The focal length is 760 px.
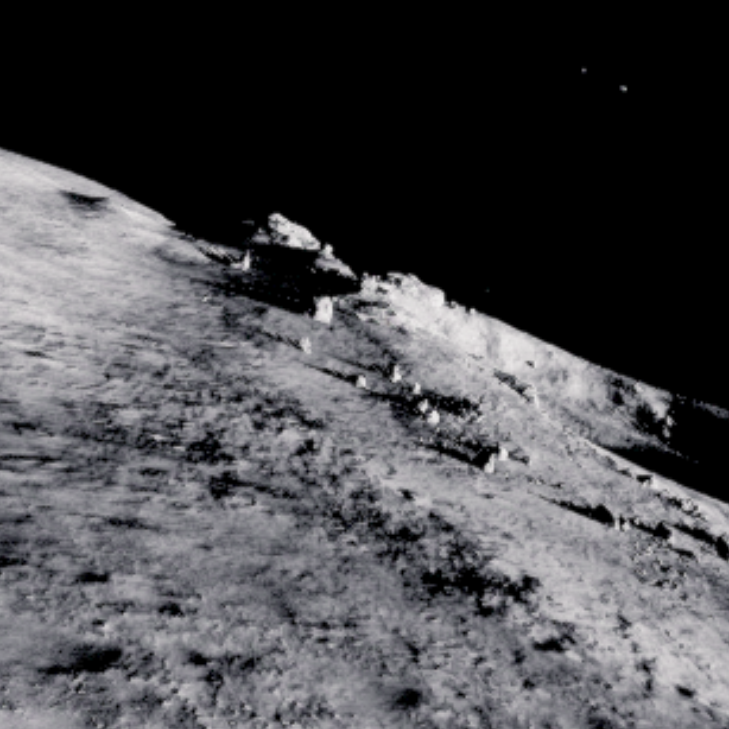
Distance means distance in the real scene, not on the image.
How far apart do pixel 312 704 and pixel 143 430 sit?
1640cm

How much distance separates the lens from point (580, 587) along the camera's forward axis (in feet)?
81.0

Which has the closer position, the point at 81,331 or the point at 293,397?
the point at 81,331

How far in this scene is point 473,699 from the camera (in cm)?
1059

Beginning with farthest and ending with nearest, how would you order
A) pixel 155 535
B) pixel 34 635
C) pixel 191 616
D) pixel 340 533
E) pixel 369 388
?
pixel 369 388 > pixel 340 533 > pixel 155 535 > pixel 191 616 > pixel 34 635

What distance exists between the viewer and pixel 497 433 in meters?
63.3

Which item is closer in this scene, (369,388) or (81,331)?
(81,331)

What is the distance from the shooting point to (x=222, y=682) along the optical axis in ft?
25.6

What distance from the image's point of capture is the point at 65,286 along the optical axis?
179 ft

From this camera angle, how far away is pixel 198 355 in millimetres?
47676

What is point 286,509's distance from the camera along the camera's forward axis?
19.6m

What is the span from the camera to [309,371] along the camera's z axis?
60.5m

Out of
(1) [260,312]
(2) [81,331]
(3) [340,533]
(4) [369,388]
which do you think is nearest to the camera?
(3) [340,533]

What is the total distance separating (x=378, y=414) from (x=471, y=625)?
37.8 meters

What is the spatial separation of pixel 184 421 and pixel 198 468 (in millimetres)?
6948

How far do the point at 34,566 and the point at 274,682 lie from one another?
3189mm

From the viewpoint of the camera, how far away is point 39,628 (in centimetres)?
729

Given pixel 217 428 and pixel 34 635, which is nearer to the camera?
pixel 34 635

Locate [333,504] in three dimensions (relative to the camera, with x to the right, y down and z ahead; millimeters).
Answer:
(-974, 4259, 22975)

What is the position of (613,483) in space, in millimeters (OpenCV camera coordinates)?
(19933, 9623, 62260)

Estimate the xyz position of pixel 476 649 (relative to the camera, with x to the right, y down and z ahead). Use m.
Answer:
(1.91, 4.95, 13.33)

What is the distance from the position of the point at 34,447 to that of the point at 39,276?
1611 inches

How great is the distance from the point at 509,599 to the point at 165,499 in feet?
29.3
